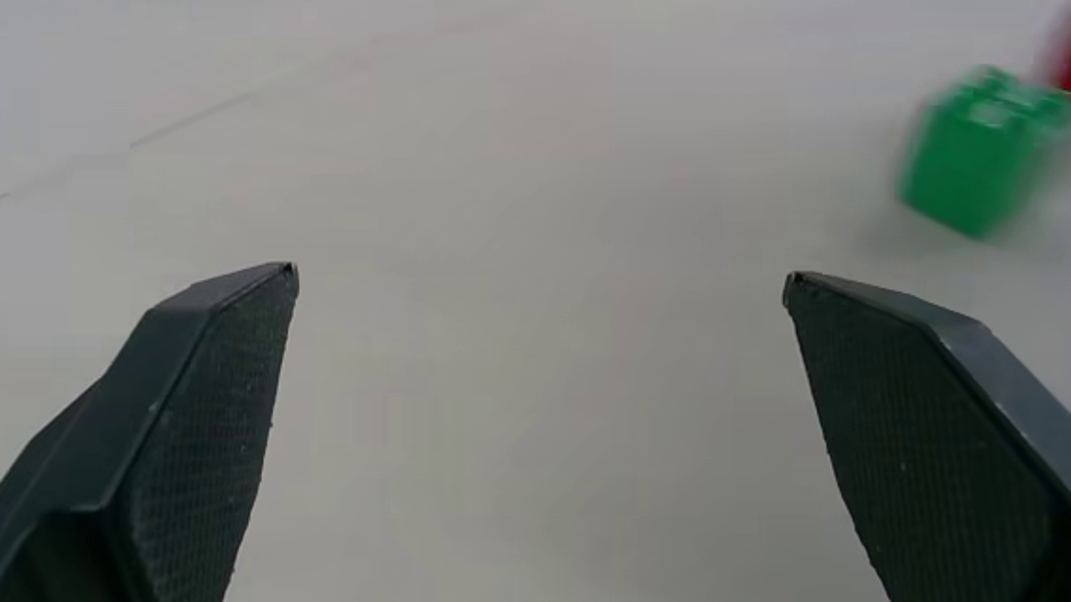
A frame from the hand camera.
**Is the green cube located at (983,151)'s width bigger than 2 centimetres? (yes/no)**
yes

